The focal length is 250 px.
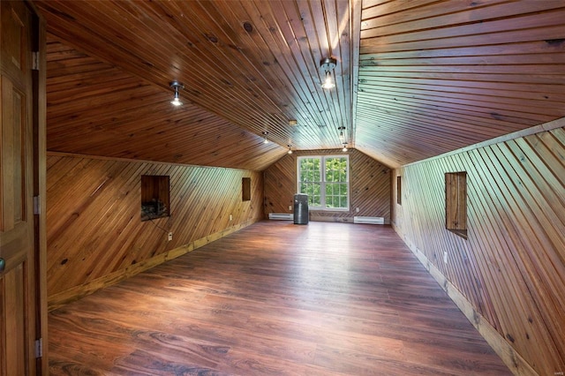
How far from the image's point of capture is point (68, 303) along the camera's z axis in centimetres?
294

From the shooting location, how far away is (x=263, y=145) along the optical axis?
5.85 m

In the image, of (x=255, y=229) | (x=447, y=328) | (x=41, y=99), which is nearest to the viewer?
(x=41, y=99)

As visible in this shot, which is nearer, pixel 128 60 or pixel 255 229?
pixel 128 60

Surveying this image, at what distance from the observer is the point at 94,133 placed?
2.73 m

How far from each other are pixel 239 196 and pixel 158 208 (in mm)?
2985

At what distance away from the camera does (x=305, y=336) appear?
2309 mm

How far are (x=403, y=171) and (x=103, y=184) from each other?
19.8 ft

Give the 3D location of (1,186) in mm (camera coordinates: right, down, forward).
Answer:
(-1209, -6, 1073)

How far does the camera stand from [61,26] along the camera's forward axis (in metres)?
1.44

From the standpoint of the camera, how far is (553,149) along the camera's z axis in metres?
1.53

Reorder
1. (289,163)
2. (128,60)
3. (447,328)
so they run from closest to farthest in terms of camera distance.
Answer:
1. (128,60)
2. (447,328)
3. (289,163)

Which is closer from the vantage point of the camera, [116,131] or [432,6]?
[432,6]

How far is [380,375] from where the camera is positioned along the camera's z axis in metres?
1.85

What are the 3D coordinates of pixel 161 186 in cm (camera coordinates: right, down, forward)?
(-233, -3, 482)

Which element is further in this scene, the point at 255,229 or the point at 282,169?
the point at 282,169

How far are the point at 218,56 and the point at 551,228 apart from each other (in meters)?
2.48

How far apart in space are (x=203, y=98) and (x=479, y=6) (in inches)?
93.4

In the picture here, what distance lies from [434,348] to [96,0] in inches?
130

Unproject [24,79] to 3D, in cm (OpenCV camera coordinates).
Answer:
(-128, -53, 123)

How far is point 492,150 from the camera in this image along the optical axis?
2199 mm

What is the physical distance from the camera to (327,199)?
884 cm

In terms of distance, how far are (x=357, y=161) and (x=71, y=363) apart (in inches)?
316
